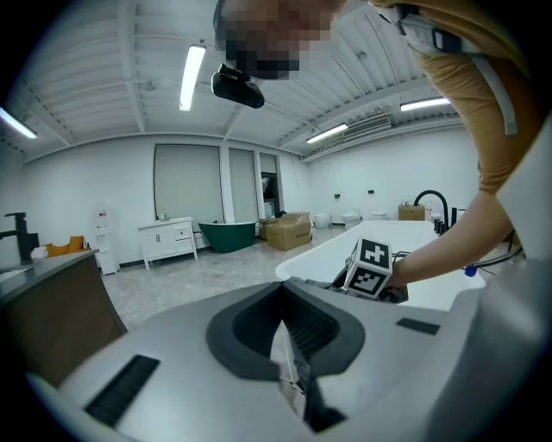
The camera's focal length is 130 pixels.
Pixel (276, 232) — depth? approx. 245.5 centimeters
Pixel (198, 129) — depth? approx. 231.0 centimeters
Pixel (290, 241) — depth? approx. 240.6 centimeters
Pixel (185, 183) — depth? approx. 251.8 centimeters
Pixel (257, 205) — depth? approx. 371.5 centimeters
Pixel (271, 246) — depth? approx. 267.1 centimeters
